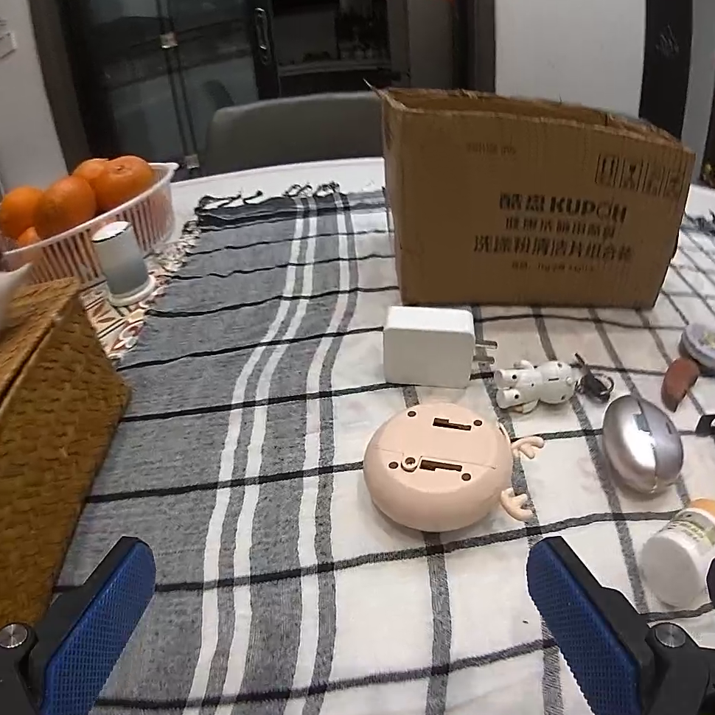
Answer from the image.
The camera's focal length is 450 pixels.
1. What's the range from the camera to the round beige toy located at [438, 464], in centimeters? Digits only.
19.9
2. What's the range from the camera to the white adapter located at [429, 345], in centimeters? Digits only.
26.0
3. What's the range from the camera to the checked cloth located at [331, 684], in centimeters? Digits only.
16.6
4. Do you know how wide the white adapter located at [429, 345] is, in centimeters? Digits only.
5.5
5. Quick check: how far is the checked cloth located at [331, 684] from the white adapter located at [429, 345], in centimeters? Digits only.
18.8
